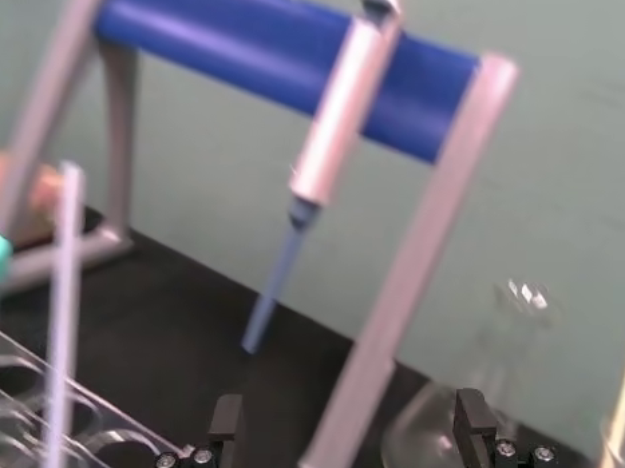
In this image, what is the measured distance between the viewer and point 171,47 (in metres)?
0.35

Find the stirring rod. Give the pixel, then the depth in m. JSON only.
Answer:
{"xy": [60, 340], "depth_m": 0.183}

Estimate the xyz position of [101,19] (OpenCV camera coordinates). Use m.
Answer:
(-0.146, -0.149, 0.362)

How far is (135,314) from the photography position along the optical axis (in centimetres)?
43.1

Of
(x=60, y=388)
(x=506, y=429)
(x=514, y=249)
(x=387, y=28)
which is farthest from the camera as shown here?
(x=514, y=249)

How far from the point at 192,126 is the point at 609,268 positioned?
2.021ft

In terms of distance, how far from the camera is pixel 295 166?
0.77m

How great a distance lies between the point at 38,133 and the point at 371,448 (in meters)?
0.32

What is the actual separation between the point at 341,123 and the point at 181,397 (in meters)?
0.21

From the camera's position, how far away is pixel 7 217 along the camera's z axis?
371 millimetres

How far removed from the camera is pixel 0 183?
370mm

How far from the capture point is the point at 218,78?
0.34 m

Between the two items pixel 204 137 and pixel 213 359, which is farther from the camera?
pixel 204 137

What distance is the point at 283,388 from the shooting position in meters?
0.40

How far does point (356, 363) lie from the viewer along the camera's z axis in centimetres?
31.1

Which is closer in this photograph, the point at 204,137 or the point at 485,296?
the point at 485,296

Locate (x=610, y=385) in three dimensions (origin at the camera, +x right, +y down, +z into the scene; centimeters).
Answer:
(37.5, 19.1, 65.5)

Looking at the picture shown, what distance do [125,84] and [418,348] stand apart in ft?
1.72
